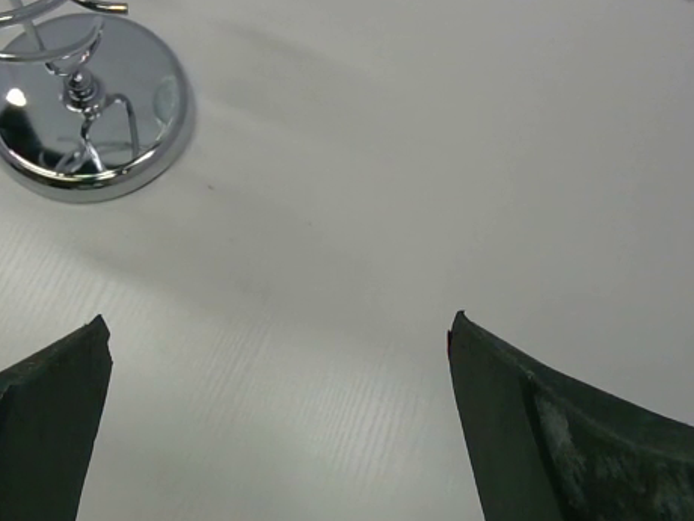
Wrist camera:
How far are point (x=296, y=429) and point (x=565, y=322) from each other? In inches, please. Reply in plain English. The direct distance between point (x=296, y=429) and point (x=565, y=322) works out to 8.2 inches.
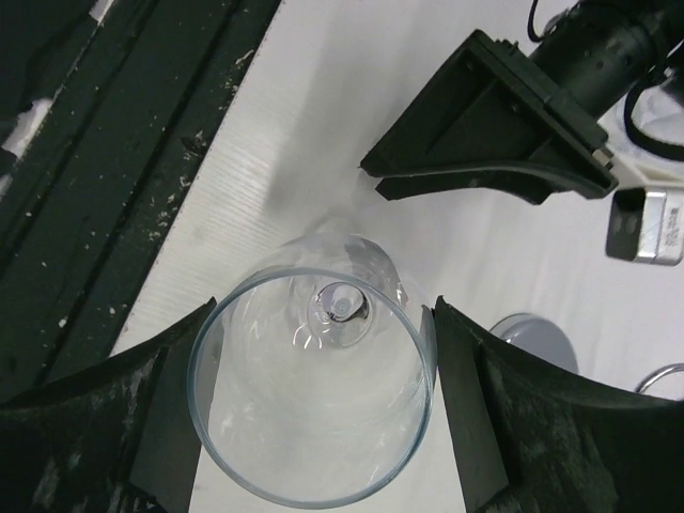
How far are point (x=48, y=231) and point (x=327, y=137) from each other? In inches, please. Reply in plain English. The direct distance between point (x=48, y=231) and point (x=327, y=137) works out to 7.9 inches.
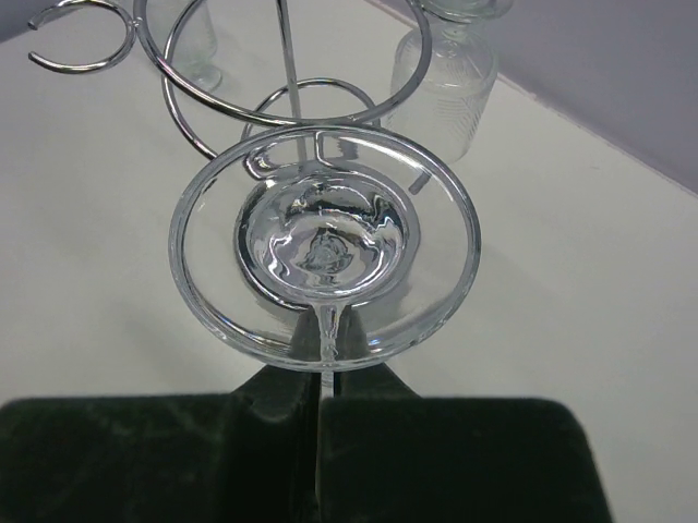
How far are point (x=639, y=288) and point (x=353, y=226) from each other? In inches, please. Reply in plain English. The direct distance between point (x=639, y=288) and point (x=353, y=226) works out to 16.2 inches.
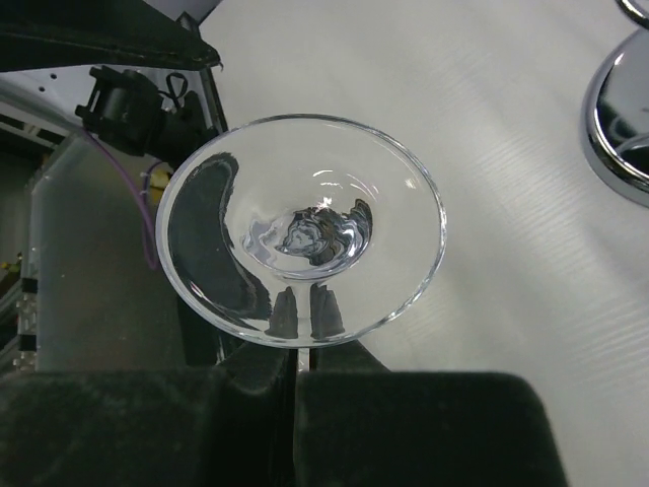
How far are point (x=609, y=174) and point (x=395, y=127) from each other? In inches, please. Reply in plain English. The direct distance between point (x=609, y=174) and point (x=395, y=127) works out to 7.2 inches.
